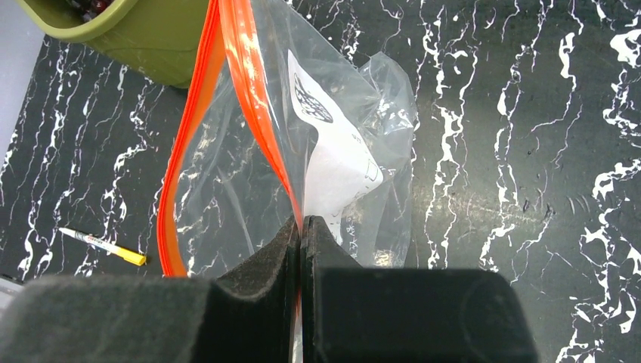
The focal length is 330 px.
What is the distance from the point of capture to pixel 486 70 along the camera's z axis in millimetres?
369

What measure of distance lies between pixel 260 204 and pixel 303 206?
0.962 feet

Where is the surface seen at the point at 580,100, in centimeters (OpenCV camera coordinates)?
(27.2, -8.8, 33.9)

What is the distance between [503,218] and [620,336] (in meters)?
0.139

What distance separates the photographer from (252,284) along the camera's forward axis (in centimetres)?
7.6

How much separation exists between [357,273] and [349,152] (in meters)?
0.136

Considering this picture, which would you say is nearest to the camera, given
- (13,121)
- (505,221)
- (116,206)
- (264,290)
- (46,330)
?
(46,330)

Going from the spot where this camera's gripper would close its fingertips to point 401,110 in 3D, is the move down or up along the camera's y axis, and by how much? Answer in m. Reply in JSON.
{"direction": "up", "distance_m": 0.105}

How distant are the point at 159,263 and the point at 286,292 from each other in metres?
0.409

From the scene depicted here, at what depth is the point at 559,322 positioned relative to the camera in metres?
0.310

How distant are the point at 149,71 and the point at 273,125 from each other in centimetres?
38.8

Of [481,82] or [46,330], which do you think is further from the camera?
[481,82]

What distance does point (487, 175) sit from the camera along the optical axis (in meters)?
0.350

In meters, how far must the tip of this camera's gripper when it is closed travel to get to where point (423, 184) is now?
0.250

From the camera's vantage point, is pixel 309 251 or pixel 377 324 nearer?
pixel 377 324

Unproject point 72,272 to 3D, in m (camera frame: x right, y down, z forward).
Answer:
(-0.362, 0.128, 0.474)

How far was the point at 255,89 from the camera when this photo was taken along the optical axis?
4.30 inches

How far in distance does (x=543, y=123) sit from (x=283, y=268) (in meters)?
0.364

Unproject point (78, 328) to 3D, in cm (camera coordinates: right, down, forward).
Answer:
(-2.3, 1.4, 3.0)

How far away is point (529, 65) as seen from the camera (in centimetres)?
35.8

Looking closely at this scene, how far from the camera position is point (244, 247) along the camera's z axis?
1.348 feet

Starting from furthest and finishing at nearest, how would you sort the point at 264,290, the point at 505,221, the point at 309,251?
1. the point at 505,221
2. the point at 309,251
3. the point at 264,290

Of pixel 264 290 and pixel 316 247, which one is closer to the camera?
pixel 264 290

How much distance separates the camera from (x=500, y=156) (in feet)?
1.147

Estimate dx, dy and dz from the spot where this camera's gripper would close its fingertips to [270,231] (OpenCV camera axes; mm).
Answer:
(-55, 41, 260)

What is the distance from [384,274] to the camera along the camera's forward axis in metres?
0.035

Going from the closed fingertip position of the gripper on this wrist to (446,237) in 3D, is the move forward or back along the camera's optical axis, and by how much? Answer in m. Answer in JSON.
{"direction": "forward", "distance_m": 0.201}
